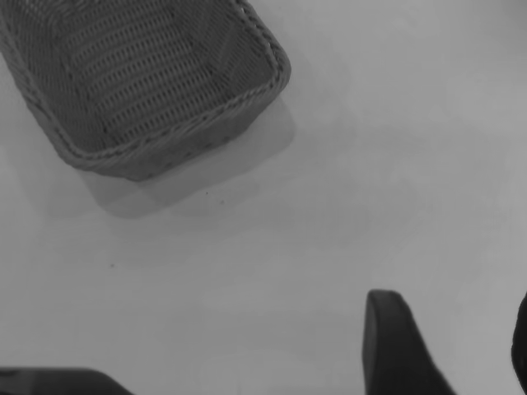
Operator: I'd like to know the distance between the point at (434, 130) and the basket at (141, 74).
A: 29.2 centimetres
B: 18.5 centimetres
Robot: A
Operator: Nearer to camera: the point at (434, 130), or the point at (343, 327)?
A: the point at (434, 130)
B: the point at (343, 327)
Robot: B
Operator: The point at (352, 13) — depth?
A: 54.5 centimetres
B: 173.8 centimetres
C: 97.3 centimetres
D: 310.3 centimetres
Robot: A
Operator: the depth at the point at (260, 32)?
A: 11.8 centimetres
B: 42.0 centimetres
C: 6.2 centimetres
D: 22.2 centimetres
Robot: B
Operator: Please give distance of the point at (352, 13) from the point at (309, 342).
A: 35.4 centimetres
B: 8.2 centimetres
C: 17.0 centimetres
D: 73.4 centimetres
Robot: A
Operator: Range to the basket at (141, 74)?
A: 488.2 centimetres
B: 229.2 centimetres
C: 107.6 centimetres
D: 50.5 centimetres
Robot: D
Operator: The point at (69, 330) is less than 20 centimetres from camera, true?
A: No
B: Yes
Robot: A
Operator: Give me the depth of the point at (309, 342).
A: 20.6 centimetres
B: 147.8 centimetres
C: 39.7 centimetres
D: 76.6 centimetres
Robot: C
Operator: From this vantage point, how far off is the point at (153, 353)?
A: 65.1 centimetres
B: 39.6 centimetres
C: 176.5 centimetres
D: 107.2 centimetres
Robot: B
